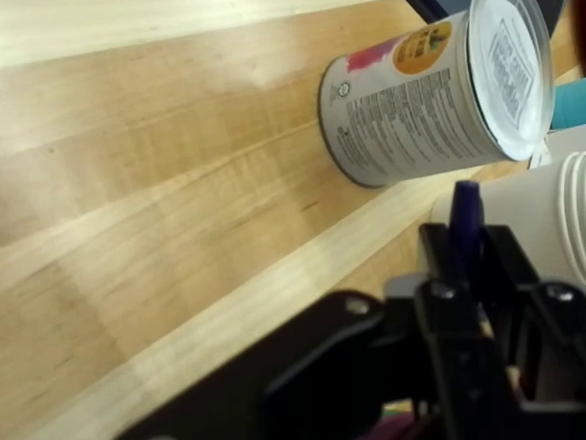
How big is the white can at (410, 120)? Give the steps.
True size ≈ 12.3 cm
Edge pixels: (335, 161), (549, 45)
Size in the image = √((549 - 335)² + (161 - 45)²) = 243 px
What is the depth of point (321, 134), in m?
0.30
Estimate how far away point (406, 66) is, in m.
0.27
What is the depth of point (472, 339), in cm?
10.2
